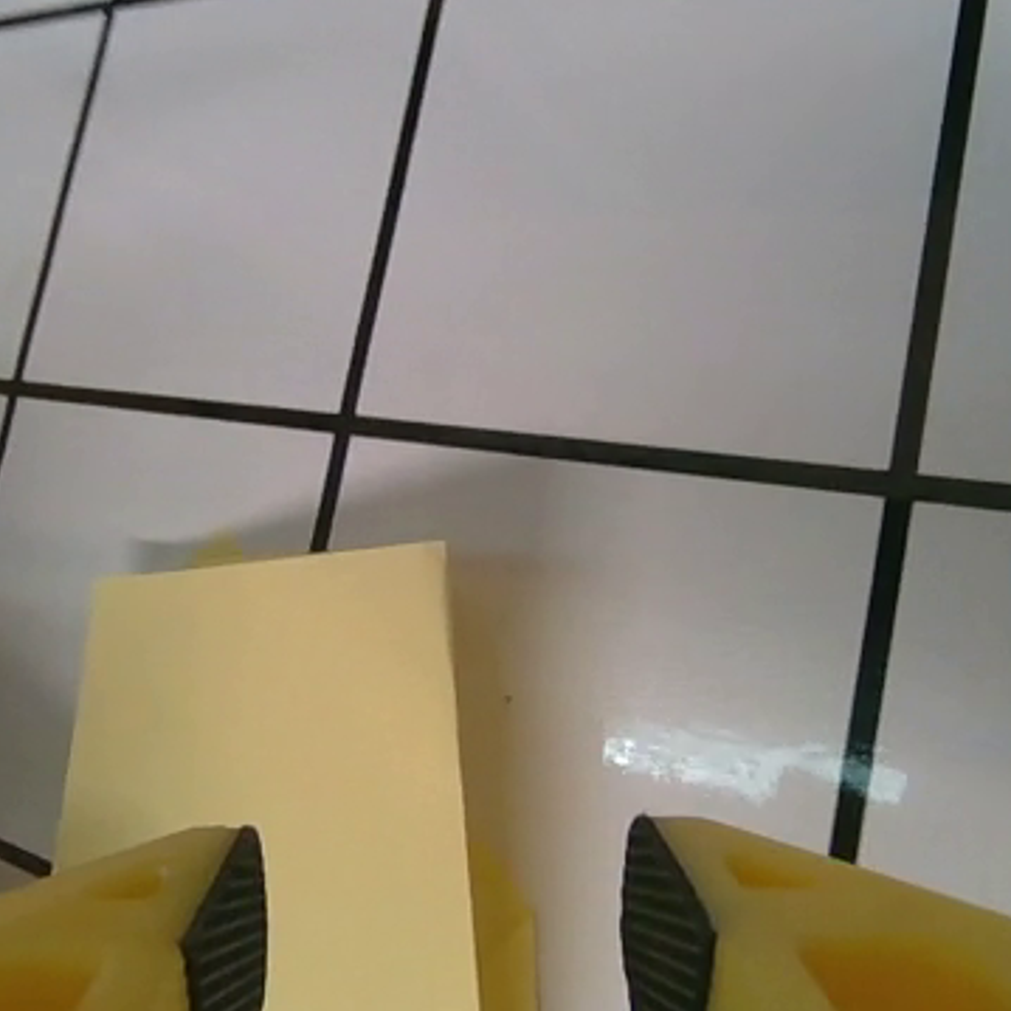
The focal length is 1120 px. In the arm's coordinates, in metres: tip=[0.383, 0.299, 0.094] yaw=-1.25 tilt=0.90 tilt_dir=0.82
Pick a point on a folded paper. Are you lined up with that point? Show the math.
Folded paper: at (283, 798)
Where the gripper would land, going straight down: (738, 847)
Gap right in the image ≈ -0.070 m
Gap up in the image ≈ 0.008 m
Image right, in the arm's axes = (cos(yaw), sin(yaw)) = (cos(-1.25), sin(-1.25)) = (0.315, -0.949)
Image up, in the arm's axes = (-sin(yaw), cos(yaw)) = (0.949, 0.315)
Move = gap right × image right + gap up × image up = -0.070 × (0.315, -0.949) + 0.008 × (0.949, 0.315) = (-0.014, 0.069) m
Goal = tip + move = (0.383, 0.299) + (-0.014, 0.069) = (0.369, 0.368) m
Distance to move = √((-0.014)² + 0.069²) = 0.070 m
Lined up (within 0.02 m)? 0.070 ≥ 0.02, so no
